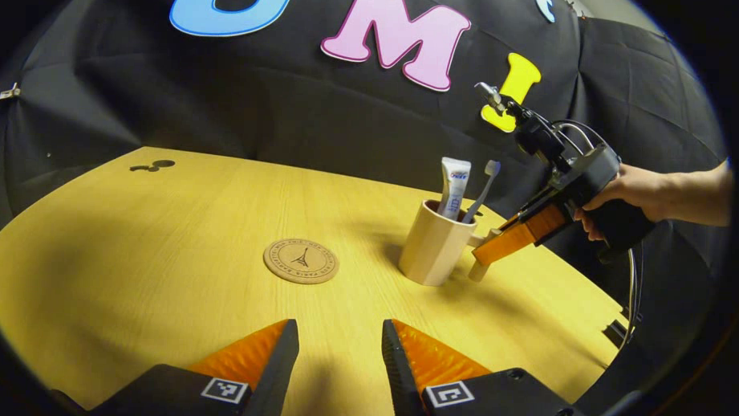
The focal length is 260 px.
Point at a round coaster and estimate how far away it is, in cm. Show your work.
Location: (302, 261)
Endpoints: (265, 252), (337, 270)
Span in pixels = sqrt((337 - 265)^2 + (270 - 252)^2) = 74 px
Real span ≈ 9.0 cm
Depth = focal length * real span / span in pixels = 260 * 9.0 / 74 = 31.6 cm
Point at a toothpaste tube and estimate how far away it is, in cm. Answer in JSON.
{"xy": [455, 166], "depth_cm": 30.3}
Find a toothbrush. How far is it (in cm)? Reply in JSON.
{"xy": [465, 221], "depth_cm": 31.4}
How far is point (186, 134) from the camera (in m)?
0.54
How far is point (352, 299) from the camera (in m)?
0.26
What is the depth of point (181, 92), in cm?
45.6
